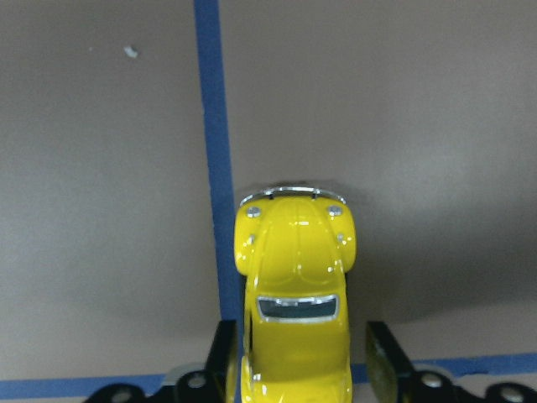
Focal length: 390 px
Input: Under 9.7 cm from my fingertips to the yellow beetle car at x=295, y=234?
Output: yes
